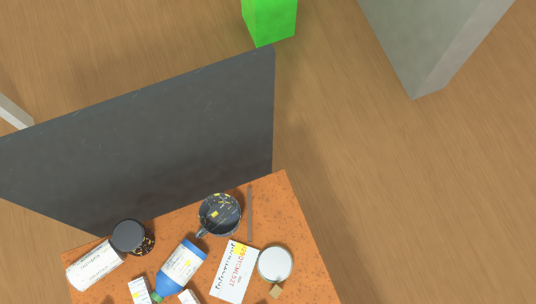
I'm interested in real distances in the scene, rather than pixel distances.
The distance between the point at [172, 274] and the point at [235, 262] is 15.0 centimetres.
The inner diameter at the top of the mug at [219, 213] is 9.7 centimetres.
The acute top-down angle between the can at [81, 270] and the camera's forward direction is 52°.
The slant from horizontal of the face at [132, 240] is 0°.
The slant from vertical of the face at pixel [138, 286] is 90°.
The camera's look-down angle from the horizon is 72°.
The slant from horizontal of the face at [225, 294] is 0°.
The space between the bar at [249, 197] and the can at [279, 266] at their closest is 3.6 centimetres.
